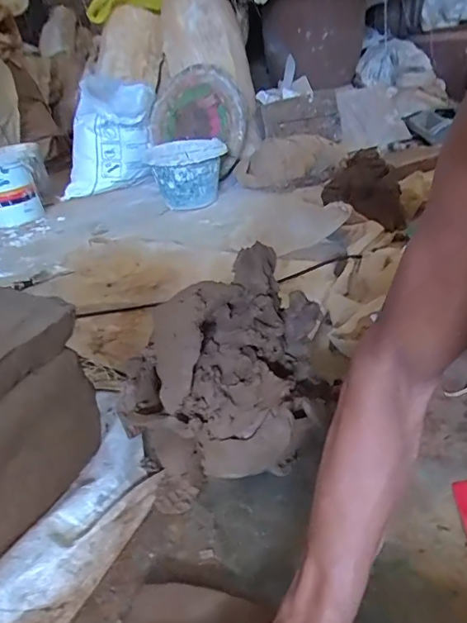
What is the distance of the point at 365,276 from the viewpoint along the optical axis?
865 millimetres

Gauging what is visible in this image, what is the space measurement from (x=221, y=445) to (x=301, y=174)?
1130 mm

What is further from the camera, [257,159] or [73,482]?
[257,159]

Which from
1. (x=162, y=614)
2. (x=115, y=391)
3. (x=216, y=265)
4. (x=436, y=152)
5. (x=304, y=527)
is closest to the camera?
(x=162, y=614)

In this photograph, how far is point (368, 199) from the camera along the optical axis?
107.8 centimetres

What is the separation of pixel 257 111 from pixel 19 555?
1.428 metres

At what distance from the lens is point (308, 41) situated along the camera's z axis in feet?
5.266

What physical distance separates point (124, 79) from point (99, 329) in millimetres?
1246

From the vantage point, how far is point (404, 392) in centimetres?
39.9

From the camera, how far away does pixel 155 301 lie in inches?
37.87

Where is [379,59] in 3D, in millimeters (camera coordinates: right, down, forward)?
(595, -1027, 1898)

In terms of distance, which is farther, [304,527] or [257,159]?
[257,159]

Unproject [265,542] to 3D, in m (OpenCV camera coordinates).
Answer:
(0.034, 0.248, 0.499)

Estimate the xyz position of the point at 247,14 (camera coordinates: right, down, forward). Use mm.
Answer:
(49, -1013, 1585)

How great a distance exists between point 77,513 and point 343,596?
1.014ft

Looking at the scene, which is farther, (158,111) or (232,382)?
(158,111)

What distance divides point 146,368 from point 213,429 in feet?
0.403

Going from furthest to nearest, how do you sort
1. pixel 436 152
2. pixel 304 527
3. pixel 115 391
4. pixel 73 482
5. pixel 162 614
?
pixel 436 152 → pixel 115 391 → pixel 73 482 → pixel 304 527 → pixel 162 614

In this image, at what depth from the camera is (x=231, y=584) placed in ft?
1.518

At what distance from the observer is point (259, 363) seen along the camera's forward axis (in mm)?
541

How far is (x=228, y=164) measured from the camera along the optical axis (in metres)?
1.468

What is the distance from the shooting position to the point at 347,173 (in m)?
1.054

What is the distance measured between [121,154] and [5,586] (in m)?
1.397
